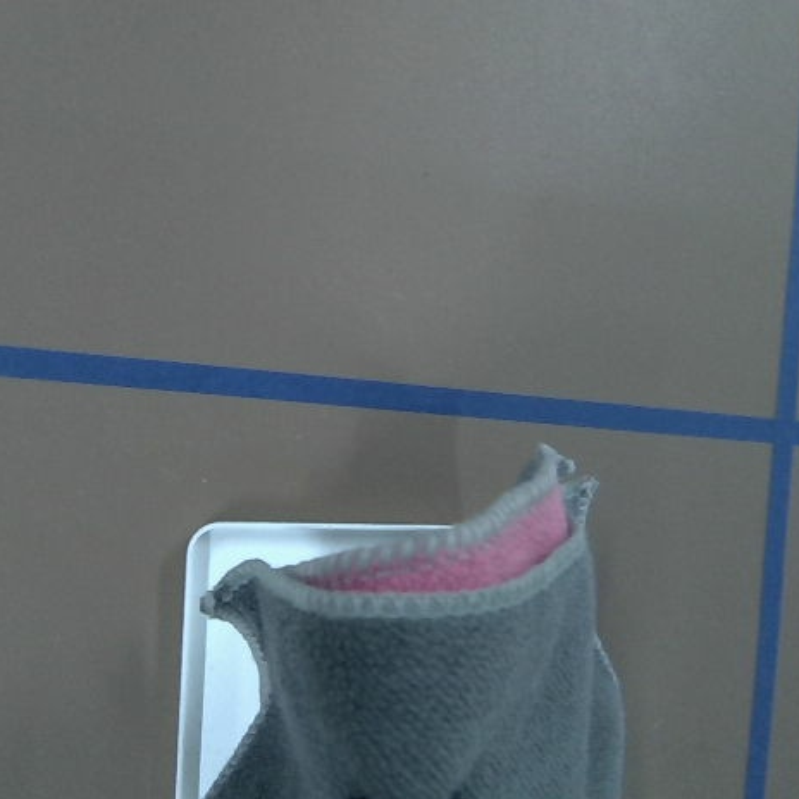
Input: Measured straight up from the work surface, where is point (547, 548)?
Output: 145 mm.
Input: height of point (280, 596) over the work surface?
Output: 145 mm.
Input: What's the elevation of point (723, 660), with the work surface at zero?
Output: 0 mm.
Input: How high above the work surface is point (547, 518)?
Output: 138 mm.
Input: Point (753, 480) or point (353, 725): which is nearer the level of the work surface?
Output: Point (753, 480).
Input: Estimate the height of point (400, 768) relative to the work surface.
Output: 157 mm.
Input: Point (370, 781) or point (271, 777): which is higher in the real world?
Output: Point (370, 781).
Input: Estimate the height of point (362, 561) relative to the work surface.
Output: 144 mm.
